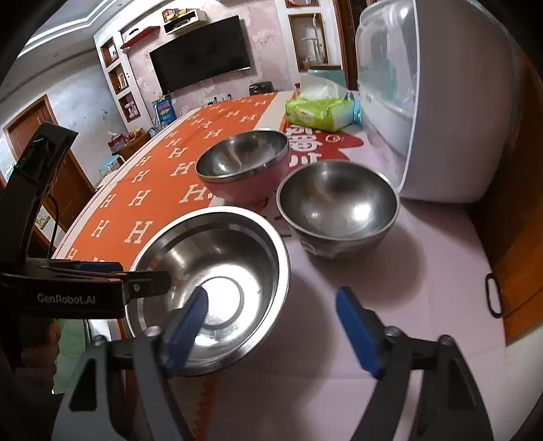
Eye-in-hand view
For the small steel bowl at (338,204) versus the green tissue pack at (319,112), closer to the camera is the small steel bowl.
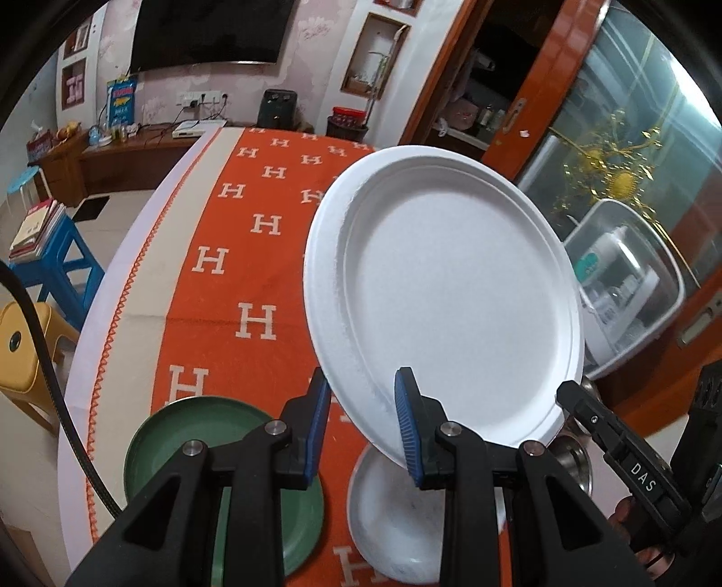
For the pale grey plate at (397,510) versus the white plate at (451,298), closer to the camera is the white plate.
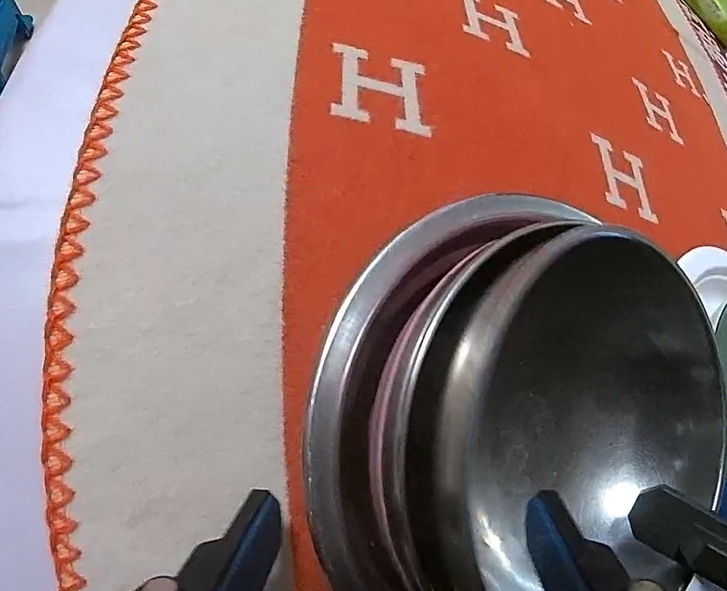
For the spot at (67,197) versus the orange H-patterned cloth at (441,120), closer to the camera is the spot at (67,197).
